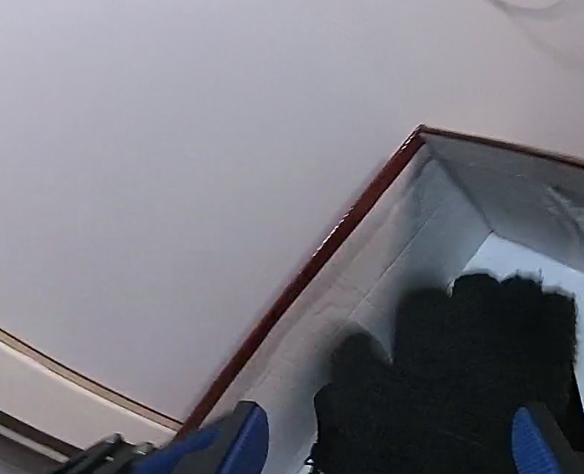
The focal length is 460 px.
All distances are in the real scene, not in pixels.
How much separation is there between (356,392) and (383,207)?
10.3cm

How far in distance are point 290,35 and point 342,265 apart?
0.129 m

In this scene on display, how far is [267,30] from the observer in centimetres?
22.1

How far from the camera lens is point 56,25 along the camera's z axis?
179 millimetres

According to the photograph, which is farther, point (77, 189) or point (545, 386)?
point (77, 189)

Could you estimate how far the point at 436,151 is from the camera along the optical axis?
0.813 feet

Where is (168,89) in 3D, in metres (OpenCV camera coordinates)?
(-0.063, -0.072, 0.212)

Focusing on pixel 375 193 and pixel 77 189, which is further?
pixel 375 193

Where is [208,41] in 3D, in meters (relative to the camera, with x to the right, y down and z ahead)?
(-0.045, -0.097, 0.212)

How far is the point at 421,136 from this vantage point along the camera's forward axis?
0.804 feet

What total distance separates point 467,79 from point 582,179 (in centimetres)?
14.7

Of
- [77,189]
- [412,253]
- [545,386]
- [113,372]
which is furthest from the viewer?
[412,253]

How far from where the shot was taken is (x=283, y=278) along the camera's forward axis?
27.2cm

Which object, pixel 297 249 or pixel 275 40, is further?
pixel 297 249

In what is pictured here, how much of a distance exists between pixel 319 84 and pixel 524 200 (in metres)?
0.126

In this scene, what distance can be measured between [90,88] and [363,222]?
0.525 ft

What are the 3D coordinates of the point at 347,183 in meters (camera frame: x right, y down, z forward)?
(0.032, -0.032, 0.270)

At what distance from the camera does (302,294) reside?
9.74 inches

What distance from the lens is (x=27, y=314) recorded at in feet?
0.699

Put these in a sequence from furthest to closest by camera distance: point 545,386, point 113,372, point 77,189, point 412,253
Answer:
1. point 412,253
2. point 113,372
3. point 77,189
4. point 545,386

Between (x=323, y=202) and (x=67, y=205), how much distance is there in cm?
14.4

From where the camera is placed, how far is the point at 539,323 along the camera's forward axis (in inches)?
8.15

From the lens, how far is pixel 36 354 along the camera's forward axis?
0.219 m
